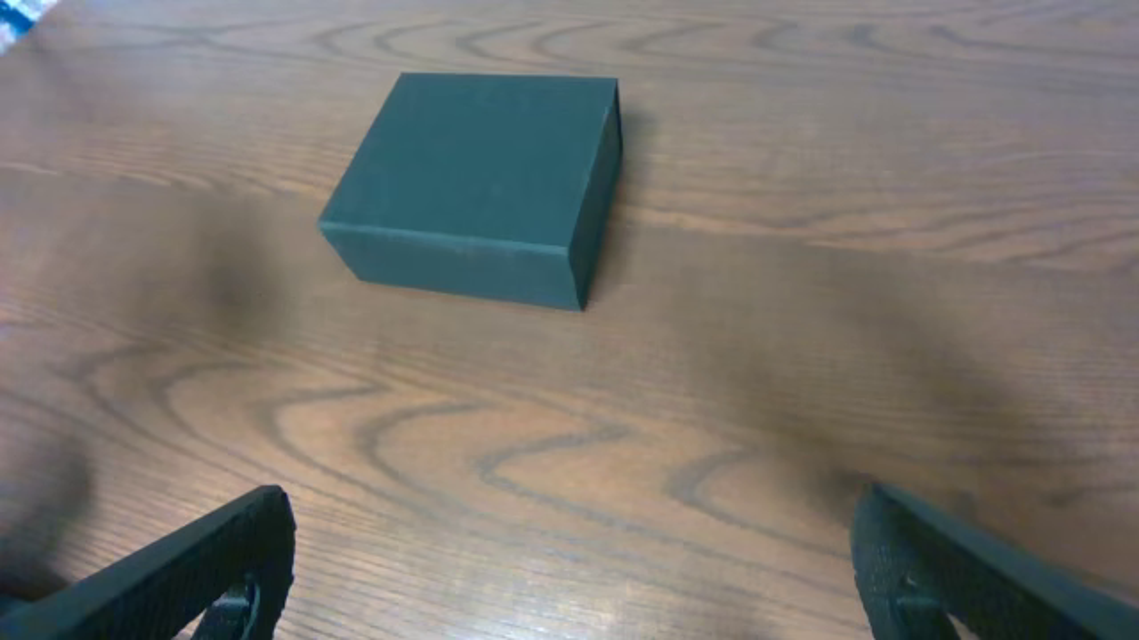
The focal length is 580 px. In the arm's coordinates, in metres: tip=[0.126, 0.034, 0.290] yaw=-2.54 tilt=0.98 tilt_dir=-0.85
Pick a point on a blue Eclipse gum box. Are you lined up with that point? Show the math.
Blue Eclipse gum box: at (468, 207)
Going straight down, the gripper lands at: (648, 627)
Offset right in the picture ≈ -0.109 m
Offset up in the picture ≈ 0.269 m
Picture right, in the arm's axes = (cos(yaw), sin(yaw)) = (cos(-2.54), sin(-2.54)) = (-0.824, -0.566)
Picture up, in the arm's axes = (-sin(yaw), cos(yaw)) = (0.566, -0.824)
Move = offset right · picture right + offset up · picture up = -0.109 · (-0.824, -0.566) + 0.269 · (0.566, -0.824) = (0.242, -0.160) m
New position = tip + move = (0.126, 0.034) + (0.242, -0.160) = (0.368, -0.126) m
Length of the move = √(0.242² + (-0.160)²) = 0.290 m
Lined up (within 0.02 m)? 0.290 ≥ 0.02, so no
